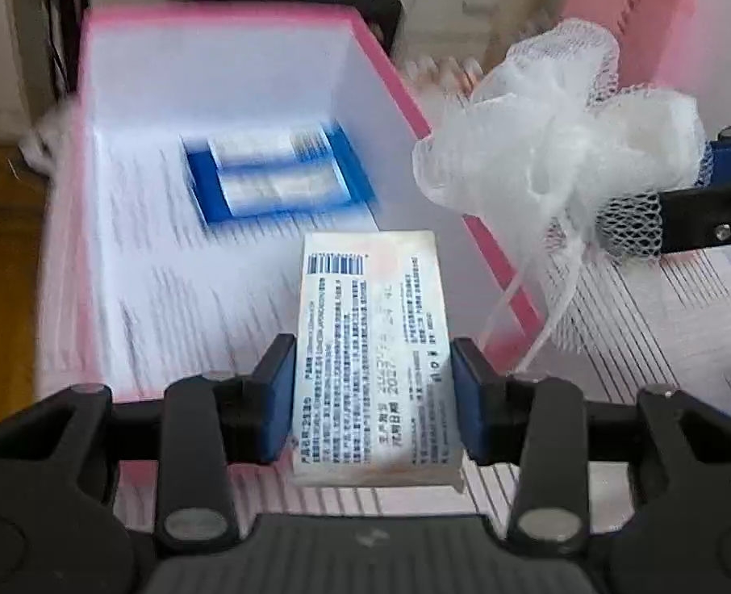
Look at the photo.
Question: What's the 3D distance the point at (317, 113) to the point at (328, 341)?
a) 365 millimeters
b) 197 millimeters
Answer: a

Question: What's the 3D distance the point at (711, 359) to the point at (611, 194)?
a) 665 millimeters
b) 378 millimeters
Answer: b

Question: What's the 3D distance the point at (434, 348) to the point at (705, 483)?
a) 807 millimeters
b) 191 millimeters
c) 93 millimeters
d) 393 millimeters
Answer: c

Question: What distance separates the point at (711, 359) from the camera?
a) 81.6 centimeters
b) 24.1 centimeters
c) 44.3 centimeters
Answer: c

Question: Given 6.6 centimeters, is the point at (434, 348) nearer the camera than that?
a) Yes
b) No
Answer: b

